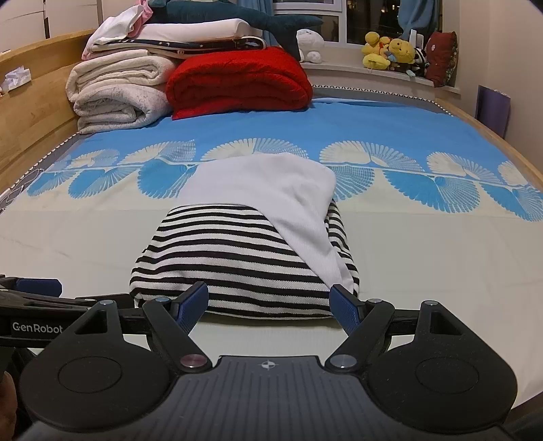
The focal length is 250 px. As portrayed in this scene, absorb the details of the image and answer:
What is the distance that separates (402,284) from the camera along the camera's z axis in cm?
31.0

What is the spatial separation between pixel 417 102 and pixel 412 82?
0.573 ft

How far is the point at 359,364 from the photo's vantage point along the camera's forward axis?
0.183 feet

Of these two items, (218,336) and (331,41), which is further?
(331,41)

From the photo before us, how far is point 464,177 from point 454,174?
3.3cm

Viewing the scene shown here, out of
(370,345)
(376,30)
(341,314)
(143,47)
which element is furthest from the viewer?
(376,30)

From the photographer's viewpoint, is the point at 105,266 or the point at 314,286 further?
the point at 105,266

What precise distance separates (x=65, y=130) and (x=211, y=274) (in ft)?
4.381

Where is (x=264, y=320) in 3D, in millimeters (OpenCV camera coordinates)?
(-7, 107, 282)

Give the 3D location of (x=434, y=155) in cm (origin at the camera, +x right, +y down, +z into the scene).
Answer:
(48.7, -21.6, 61.5)

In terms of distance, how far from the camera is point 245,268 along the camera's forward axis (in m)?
0.271

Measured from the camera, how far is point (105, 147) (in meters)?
0.795

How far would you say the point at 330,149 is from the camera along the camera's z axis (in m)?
0.637

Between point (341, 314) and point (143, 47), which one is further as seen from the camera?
point (143, 47)

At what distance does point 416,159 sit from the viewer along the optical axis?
59.2 centimetres

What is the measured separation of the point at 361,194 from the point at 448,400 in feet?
1.539

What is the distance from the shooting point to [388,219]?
41.3 cm

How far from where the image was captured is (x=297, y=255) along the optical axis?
278 mm

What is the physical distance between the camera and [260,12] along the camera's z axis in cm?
81.9

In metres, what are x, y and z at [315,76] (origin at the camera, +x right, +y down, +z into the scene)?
(0.250, -0.855, 1.223)

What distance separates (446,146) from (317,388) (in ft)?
2.973

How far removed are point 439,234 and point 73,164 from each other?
3.689 feet

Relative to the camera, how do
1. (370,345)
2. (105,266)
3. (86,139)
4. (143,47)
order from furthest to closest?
(86,139), (143,47), (105,266), (370,345)
